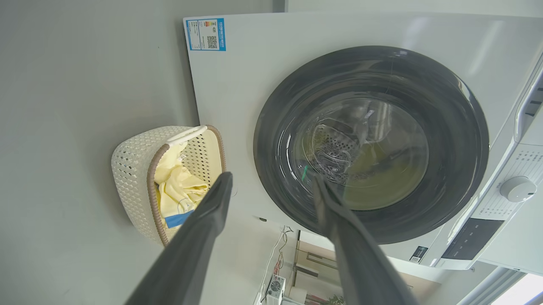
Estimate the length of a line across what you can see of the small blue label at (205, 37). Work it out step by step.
Actual span ≈ 6.4 cm
Endpoints: (204, 19), (206, 50)
Apparent span = √((206 − 204)² + (50 − 19)²) = 31 px
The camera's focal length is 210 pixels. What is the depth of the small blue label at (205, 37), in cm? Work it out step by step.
Distance = focal length × actual span / apparent span = 210 × 6.4 / 31 = 43.4 cm
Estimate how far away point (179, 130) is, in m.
0.413
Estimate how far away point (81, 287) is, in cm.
41.4
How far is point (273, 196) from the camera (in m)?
0.578
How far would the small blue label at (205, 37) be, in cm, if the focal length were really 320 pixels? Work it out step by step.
Distance = focal length × actual span / apparent span = 320 × 6.4 / 31 = 66.1 cm
